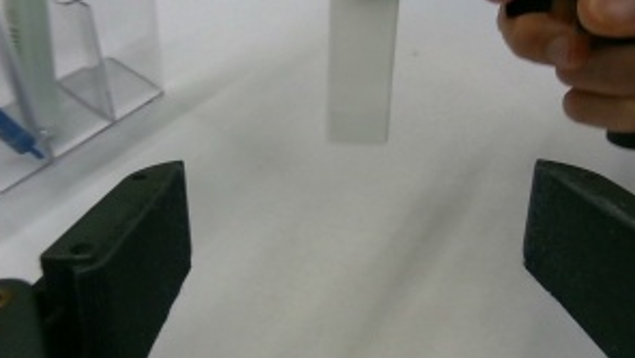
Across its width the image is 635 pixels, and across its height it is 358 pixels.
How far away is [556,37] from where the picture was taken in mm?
154

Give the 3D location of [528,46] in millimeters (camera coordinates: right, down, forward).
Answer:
(75, -47, 161)

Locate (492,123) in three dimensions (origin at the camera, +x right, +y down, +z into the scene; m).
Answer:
(0.127, -0.041, 0.334)

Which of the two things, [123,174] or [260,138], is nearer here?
[123,174]

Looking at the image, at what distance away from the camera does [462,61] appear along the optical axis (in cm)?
38.0

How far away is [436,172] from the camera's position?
29.4 centimetres

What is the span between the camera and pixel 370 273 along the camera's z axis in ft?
0.791

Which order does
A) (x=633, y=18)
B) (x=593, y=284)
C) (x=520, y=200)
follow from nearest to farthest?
(x=593, y=284) → (x=633, y=18) → (x=520, y=200)

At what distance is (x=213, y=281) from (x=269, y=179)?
2.78 inches

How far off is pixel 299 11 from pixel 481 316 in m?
0.284

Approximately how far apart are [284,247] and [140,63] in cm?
13.7

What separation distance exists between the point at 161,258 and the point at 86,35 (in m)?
0.189

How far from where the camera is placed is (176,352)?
20.3 centimetres

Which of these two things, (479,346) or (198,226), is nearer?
(479,346)

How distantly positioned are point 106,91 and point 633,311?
26.1 centimetres

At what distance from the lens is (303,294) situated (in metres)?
0.229

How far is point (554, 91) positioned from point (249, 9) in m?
0.260

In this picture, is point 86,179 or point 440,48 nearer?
point 86,179

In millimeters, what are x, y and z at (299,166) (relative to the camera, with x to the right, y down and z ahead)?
(-11, -8, 282)

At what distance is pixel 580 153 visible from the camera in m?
0.327

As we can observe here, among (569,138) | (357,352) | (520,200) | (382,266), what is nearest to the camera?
(357,352)

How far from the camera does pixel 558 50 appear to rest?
15.3 cm

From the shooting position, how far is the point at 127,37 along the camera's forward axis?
0.250 metres
